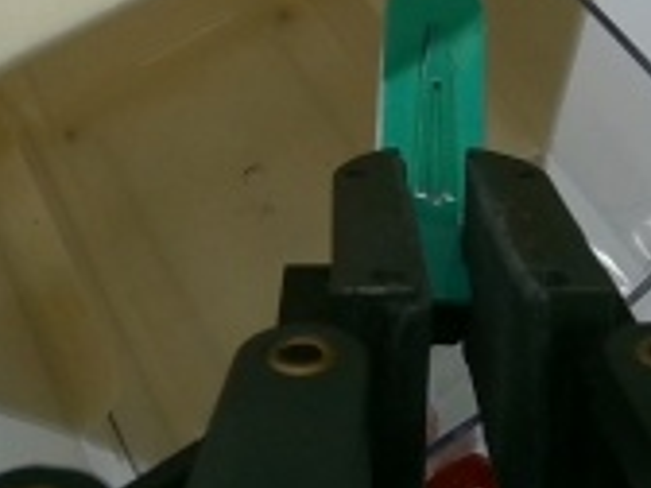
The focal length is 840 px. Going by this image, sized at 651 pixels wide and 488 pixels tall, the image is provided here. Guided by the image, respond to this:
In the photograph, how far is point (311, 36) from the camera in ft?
1.05

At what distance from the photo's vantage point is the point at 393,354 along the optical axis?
0.265 ft

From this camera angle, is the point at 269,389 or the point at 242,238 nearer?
the point at 269,389

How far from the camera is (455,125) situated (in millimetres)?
127

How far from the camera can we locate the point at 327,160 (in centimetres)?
30.3

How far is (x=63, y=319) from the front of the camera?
197mm

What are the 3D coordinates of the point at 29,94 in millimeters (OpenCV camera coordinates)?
(-108, -55, 310)

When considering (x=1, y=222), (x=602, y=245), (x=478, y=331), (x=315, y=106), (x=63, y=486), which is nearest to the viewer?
(x=63, y=486)

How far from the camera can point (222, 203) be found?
30.3cm

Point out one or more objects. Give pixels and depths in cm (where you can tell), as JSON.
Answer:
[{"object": "flat green stick", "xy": [435, 94], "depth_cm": 13.0}, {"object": "clear plastic panel", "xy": [649, 164]}]

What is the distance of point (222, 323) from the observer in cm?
28.7

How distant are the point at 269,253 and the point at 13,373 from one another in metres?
0.13

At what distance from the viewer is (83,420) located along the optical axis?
0.19 metres

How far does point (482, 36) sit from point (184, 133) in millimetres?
199

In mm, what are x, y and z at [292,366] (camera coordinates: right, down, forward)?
(-3, 11, 76)

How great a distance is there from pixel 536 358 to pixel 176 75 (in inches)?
10.58

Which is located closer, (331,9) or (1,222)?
(1,222)
